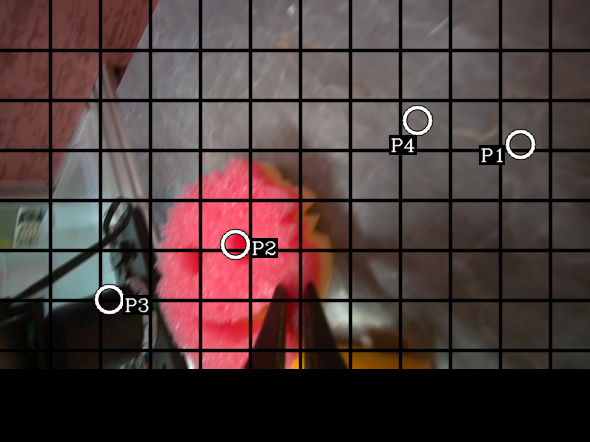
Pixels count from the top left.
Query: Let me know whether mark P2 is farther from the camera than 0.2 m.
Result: No.
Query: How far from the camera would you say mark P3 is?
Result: About 0.178 m from the camera.
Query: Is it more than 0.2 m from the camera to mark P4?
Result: No.
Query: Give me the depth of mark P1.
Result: Somewhere near 0.081 m.
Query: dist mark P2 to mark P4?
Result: Looks like 0.107 m.
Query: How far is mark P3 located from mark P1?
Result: ~0.286 m
